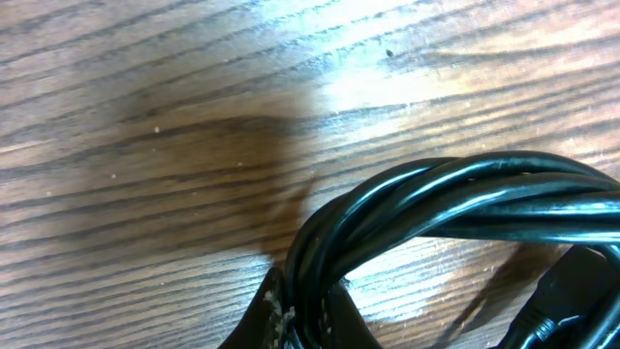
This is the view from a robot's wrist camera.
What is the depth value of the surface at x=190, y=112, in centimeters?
9.4
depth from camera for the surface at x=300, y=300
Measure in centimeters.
9.2
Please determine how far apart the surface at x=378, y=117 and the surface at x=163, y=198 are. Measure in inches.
2.9
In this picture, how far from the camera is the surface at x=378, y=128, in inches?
4.1
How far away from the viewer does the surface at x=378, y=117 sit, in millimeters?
103
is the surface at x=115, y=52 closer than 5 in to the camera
Yes.
